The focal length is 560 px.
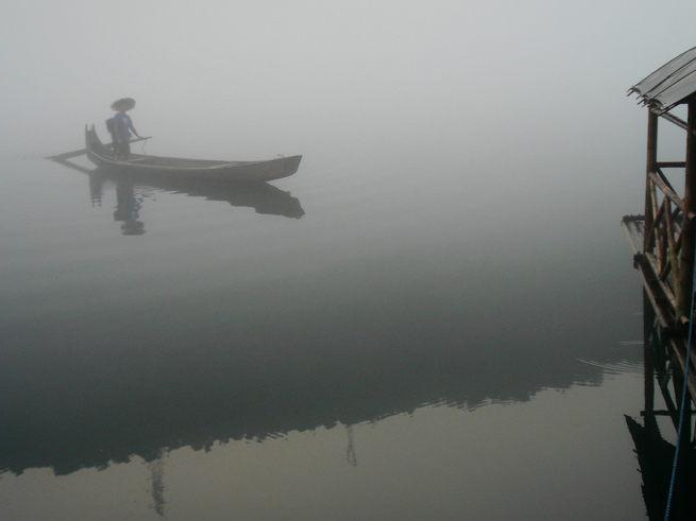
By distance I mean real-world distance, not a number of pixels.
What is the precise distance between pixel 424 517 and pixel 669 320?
8.34ft

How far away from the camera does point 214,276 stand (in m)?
8.69

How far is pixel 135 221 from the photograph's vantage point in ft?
40.3

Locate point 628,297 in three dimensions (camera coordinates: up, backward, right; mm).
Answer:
(-475, -7071, 3577)

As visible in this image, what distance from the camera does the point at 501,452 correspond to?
4545mm

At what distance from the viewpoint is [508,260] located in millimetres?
8738

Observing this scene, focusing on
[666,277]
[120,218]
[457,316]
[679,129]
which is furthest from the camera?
[679,129]

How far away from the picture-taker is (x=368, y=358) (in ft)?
20.1

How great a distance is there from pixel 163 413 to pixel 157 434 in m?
0.32

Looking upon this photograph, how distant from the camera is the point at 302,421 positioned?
5164 millimetres

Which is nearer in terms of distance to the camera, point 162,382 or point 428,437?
point 428,437

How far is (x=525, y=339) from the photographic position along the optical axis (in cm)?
628

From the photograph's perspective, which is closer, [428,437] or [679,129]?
[428,437]

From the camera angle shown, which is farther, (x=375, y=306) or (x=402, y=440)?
(x=375, y=306)

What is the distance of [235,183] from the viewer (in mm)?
14118

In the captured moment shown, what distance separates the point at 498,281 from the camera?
7933 millimetres

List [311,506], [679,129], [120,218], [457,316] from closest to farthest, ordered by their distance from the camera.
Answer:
[311,506]
[457,316]
[120,218]
[679,129]

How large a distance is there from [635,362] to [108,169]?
1578 centimetres

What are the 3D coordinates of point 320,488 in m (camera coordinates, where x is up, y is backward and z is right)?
(-1.76, -4.36, -0.21)

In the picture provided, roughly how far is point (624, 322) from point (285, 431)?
410 centimetres

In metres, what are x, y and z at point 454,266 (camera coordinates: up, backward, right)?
(-0.10, -8.61, 1.63)

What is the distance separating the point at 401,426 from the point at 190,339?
9.78 feet

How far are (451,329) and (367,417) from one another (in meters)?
1.92
